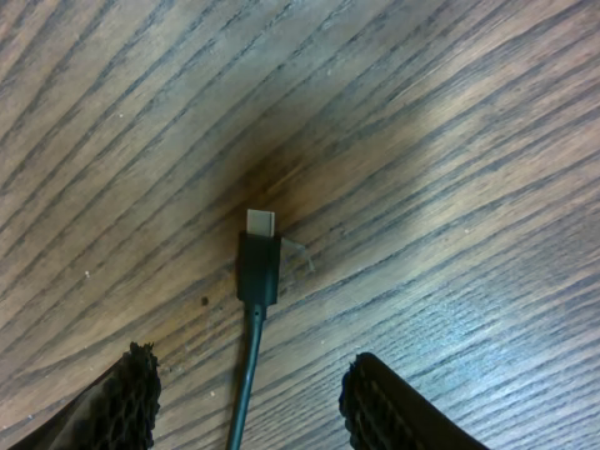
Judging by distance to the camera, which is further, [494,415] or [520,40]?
[494,415]

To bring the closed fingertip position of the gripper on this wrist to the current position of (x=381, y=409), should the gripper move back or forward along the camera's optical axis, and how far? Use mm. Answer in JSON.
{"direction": "back", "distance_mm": 17}

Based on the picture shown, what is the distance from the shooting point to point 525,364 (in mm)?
130

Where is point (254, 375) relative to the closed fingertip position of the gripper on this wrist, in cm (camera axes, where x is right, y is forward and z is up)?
(-0.6, 3.6, -1.4)

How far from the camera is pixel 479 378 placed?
0.131 meters

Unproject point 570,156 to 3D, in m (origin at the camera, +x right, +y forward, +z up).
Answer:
(0.071, 0.113, 0.018)

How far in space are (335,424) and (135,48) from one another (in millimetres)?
130

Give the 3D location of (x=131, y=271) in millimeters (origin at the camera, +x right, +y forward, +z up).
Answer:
(-52, 121, -14)

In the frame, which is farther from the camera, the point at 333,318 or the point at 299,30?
the point at 333,318

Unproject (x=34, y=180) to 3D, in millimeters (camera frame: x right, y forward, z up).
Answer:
(-79, 113, 13)

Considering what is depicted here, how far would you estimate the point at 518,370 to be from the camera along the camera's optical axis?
0.427 feet

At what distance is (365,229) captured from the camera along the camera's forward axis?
0.118m

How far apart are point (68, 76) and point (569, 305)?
0.514 ft

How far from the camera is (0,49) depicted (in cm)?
10.4

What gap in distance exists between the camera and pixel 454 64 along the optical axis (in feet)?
0.350

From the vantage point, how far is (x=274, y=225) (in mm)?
114

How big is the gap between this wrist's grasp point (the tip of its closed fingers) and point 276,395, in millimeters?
44

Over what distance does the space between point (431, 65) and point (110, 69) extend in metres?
0.085

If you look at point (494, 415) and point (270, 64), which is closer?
point (270, 64)

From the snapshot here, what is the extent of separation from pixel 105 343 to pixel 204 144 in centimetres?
7.3

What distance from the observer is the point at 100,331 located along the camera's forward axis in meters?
0.126

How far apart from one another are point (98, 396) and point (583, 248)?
0.127 meters

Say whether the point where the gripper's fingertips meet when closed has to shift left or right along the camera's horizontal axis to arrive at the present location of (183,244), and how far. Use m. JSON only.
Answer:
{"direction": "left", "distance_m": 0.026}

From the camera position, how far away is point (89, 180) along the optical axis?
113 mm
